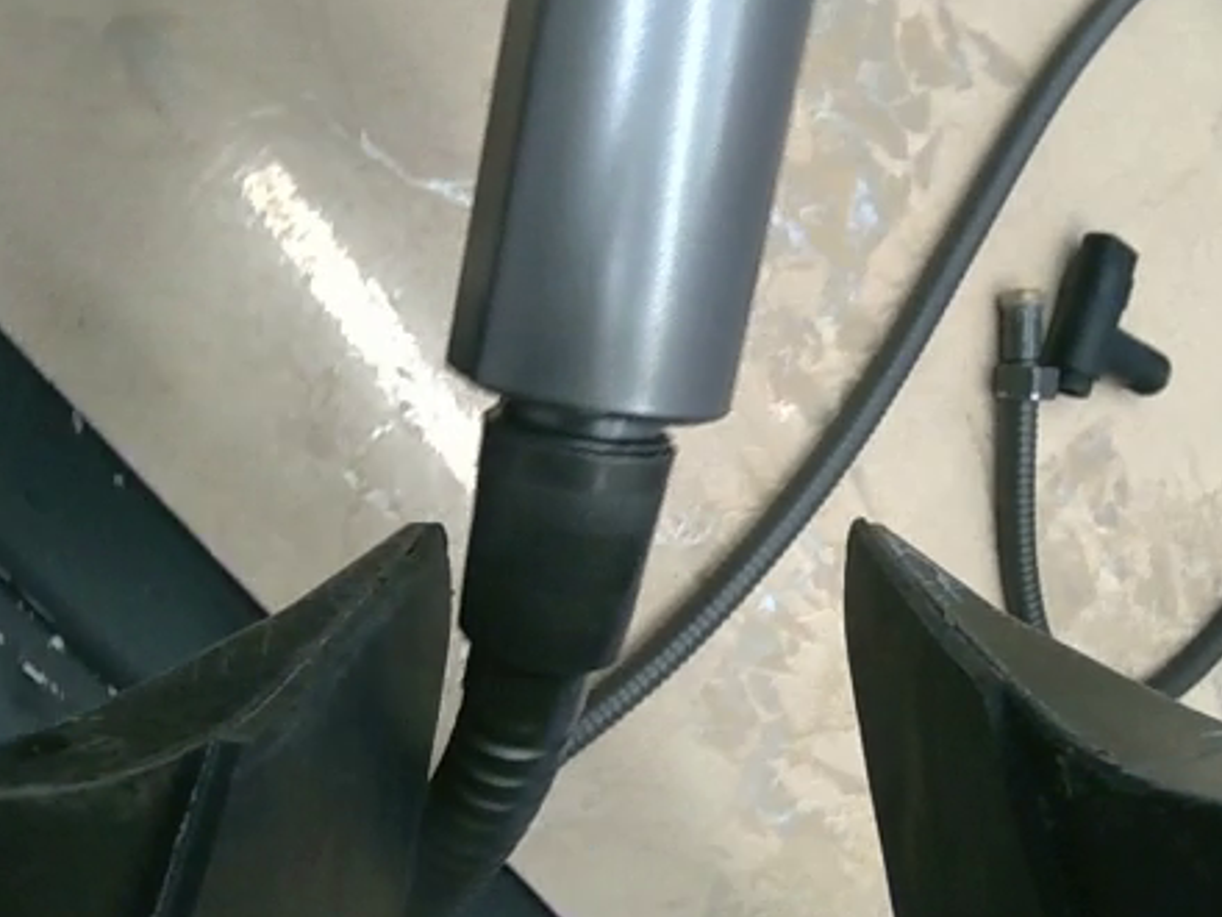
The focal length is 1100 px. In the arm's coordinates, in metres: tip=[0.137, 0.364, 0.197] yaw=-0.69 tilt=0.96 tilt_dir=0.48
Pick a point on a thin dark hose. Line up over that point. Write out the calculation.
Thin dark hose: pixel (679, 634)
Where the gripper would land: (335, 467)
Offset right in the picture ≈ 0.111 m
Offset up in the picture ≈ -0.059 m
Picture right, in the arm's axes = (cos(yaw), sin(yaw)) = (cos(-0.69), sin(-0.69)) = (0.771, -0.637)
Picture up, in the arm's axes = (-sin(yaw), cos(yaw)) = (0.637, 0.771)
Move = offset right × picture right + offset up × picture up = 0.111 × (0.771, -0.637) + (-0.059) × (0.637, 0.771) = (0.048, -0.116) m
New position = tip + move = (0.137, 0.364) + (0.048, -0.116) = (0.185, 0.248) m
Distance to move = √(0.048² + (-0.116)²) = 0.126 m
Lined up to begin with (within 0.02 m)? 0.126 ≥ 0.02, so no
